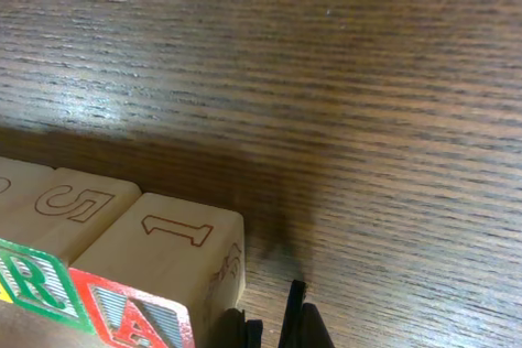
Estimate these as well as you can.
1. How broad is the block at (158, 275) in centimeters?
3.4 cm
